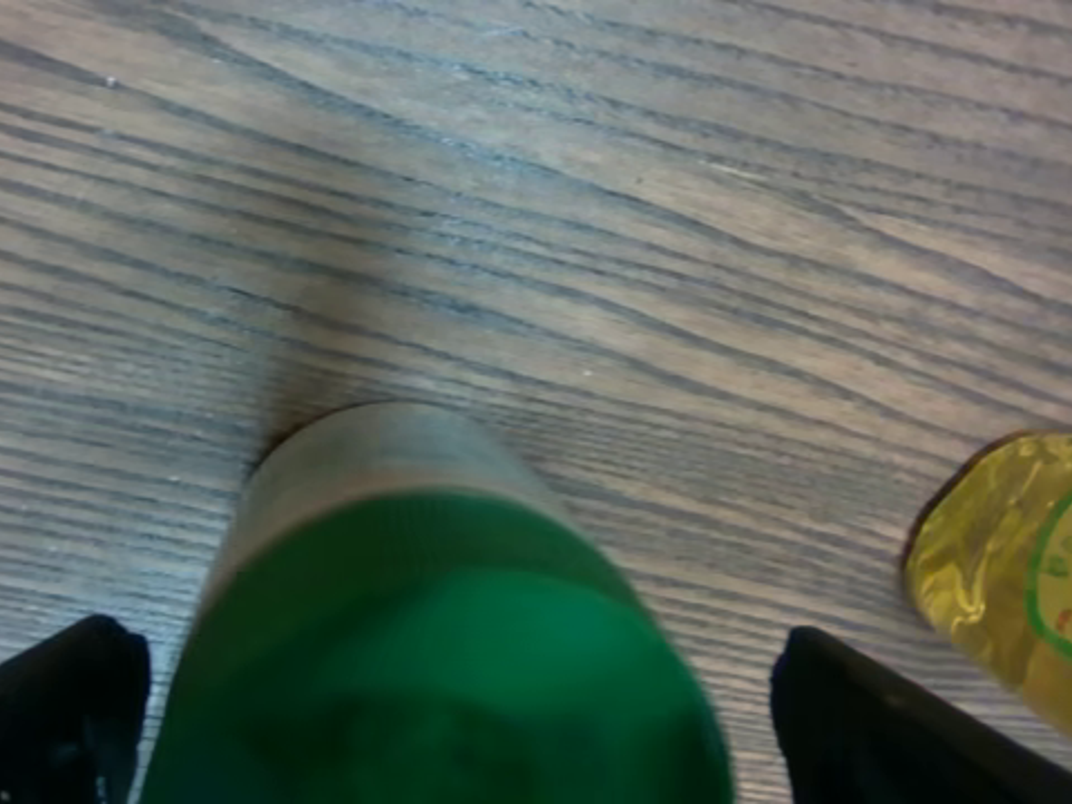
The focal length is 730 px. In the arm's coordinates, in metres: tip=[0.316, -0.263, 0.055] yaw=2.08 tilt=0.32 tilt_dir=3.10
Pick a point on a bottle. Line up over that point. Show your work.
Bottle: at (1035, 566)
Going straight down, the gripper lands at: (398, 508)
Gap right in the image ≈ 0.129 m
Gap up in the image ≈ -0.008 m
Image right, in the arm's axes = (cos(yaw), sin(yaw)) = (cos(2.08), sin(2.08)) = (-0.487, 0.873)
Image up, in the arm's axes = (-sin(yaw), cos(yaw)) = (-0.873, -0.487)
Move = gap right × image right + gap up × image up = 0.129 × (-0.487, 0.873) + (-0.008) × (-0.873, -0.487) = (-0.056, 0.117) m
Goal = tip + move = (0.316, -0.263) + (-0.056, 0.117) = (0.260, -0.146) m
Distance to move = √((-0.056)² + 0.117²) = 0.130 m
Already lined up (within 0.02 m)? 0.130 ≥ 0.02, so no
